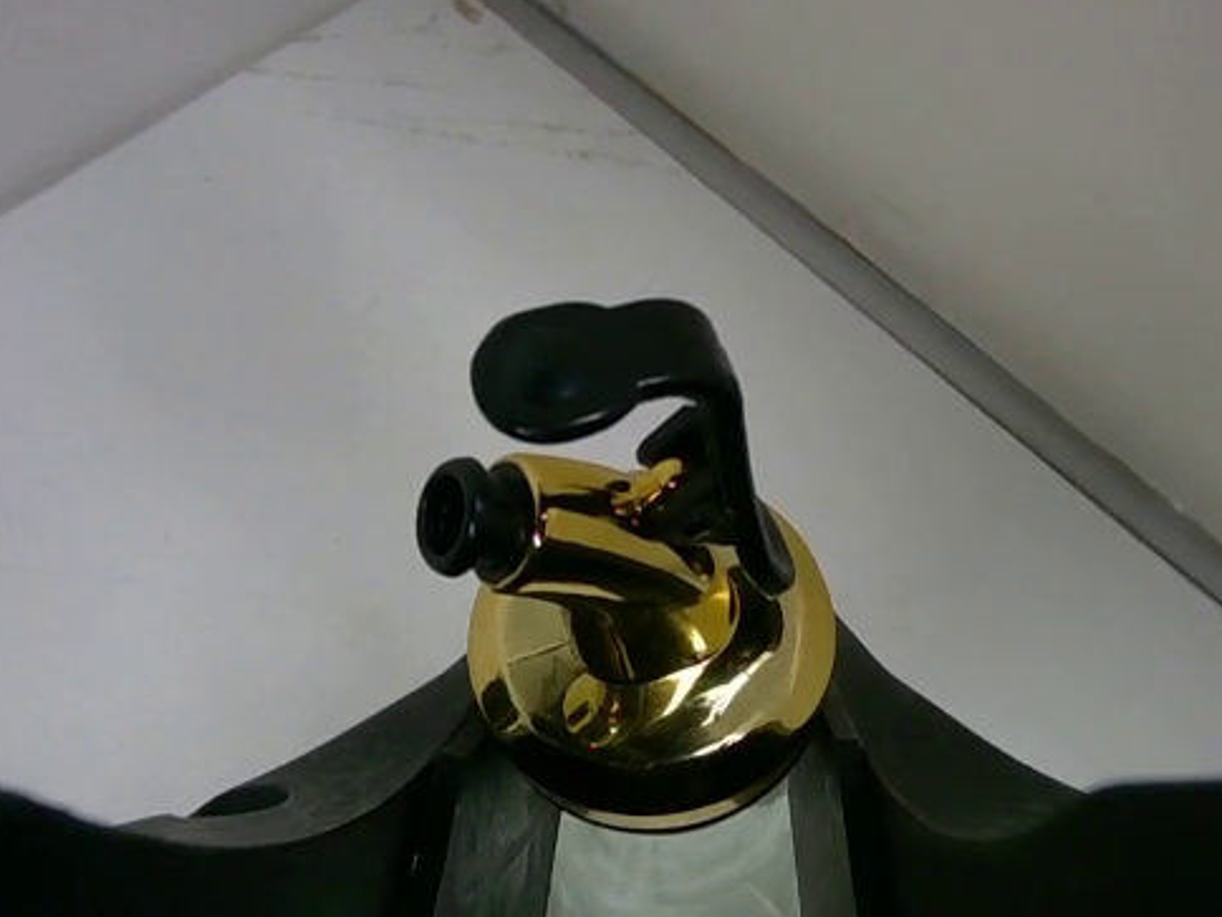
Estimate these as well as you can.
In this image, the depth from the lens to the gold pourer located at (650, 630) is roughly 0.105 metres.
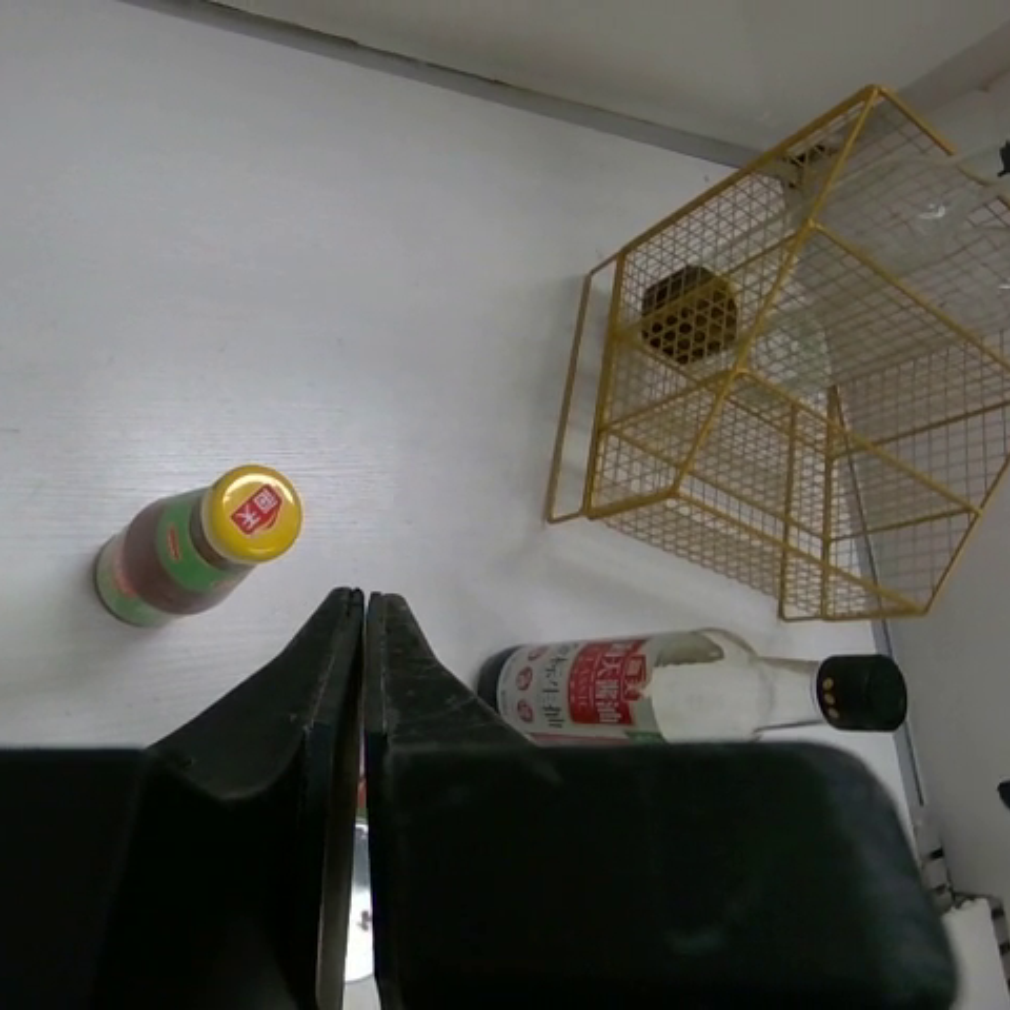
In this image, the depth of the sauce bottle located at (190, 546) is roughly 0.297 metres.
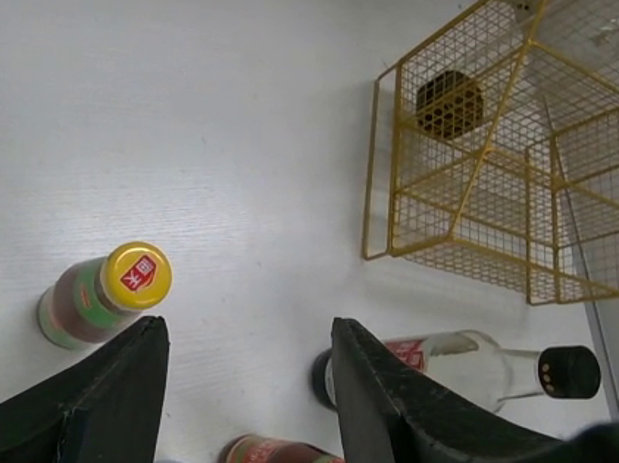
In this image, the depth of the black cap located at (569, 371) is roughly 0.327 metres.
